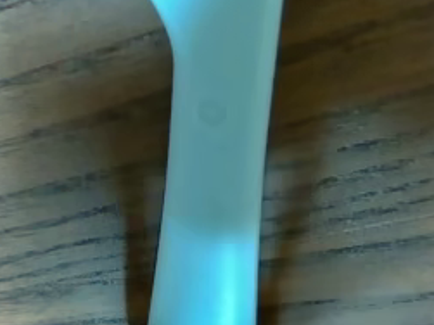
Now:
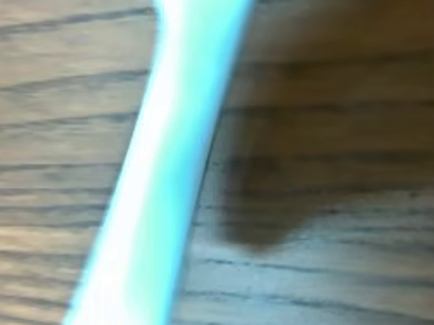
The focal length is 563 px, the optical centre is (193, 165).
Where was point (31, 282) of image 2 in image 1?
out of view
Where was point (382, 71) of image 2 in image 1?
out of view
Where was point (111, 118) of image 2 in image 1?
out of view
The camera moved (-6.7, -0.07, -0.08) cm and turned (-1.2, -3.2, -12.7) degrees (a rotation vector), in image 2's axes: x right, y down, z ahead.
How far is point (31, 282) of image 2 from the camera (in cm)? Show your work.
Same point in image 1: out of view, so can't triangulate
Depth by eye ~ 12.7 cm
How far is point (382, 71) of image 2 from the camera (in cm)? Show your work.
Same point in image 1: out of view, so can't triangulate
Depth by eye ~ 8.4 cm
